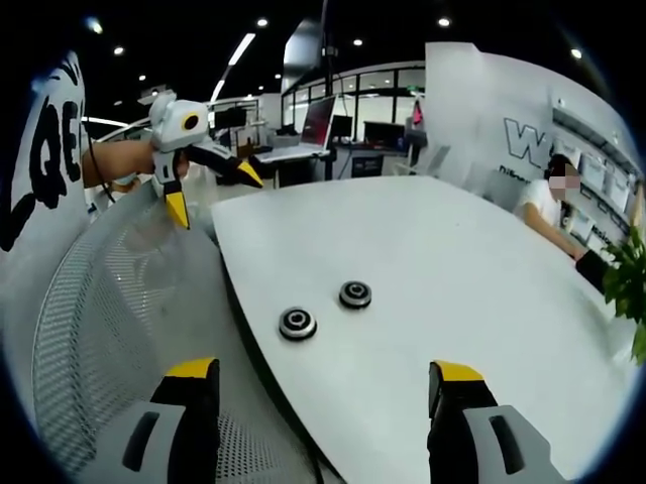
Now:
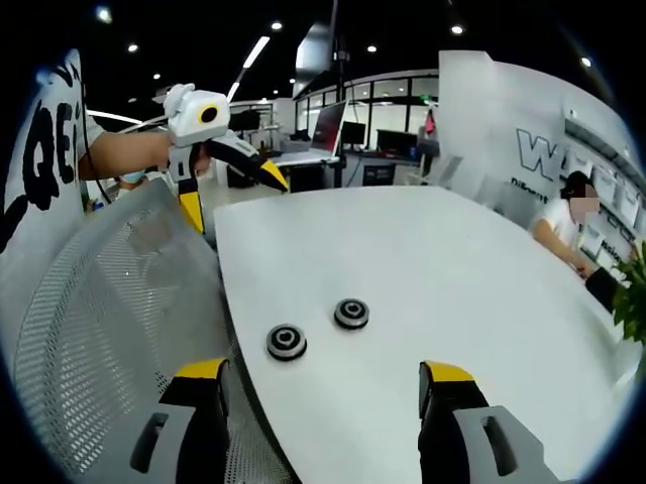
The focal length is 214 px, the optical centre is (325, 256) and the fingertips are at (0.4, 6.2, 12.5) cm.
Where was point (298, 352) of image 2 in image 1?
[309, 332]
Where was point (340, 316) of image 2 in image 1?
[345, 296]
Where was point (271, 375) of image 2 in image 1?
[285, 355]
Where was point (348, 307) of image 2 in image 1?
[352, 288]
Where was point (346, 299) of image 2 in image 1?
[349, 282]
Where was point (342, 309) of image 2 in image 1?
[347, 290]
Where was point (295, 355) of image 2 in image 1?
[306, 335]
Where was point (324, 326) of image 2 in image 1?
[330, 307]
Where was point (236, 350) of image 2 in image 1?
[248, 334]
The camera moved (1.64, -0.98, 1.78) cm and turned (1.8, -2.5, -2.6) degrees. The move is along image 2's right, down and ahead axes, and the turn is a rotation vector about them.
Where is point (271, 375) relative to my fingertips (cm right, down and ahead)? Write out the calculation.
Match in image 1: (285, 355)
Lens distortion: too large to triangulate
Depth by eye ~ 18.8 cm
Right of the camera ~ -5.5 cm
Down from the camera ~ 12.1 cm
From the fingertips = (right, down, depth) - fingertips = (-5.5, 12.1, 18.8) - (0.4, 6.2, 12.5) = (-5.9, 5.9, 6.3) cm
Between the fingers? no
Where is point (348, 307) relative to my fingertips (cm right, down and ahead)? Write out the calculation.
Match in image 1: (352, 288)
Lens distortion: small
Without the rotation = (352, 288) rotated by (-1.8, 2.5, 2.6) degrees = (360, 297)
Shift in x = 360 - 348 = 12 px
Pixels from centre = 360 - 325 = 35 px
Depth = (focal length * move right - pixels from centre * move ahead) / shift = (214 * 1.64 - 35 * 1.78) / 12 = (350.96 - 62.3) / 12 = 288.66 / 12 = 24.1 cm
Right of the camera ~ 2.7 cm
Down from the camera ~ 5.9 cm
From the fingertips = (right, down, depth) - fingertips = (2.7, 5.9, 24.1) - (0.4, 6.2, 12.5) = (2.3, -0.3, 11.6) cm
Between the fingers? no
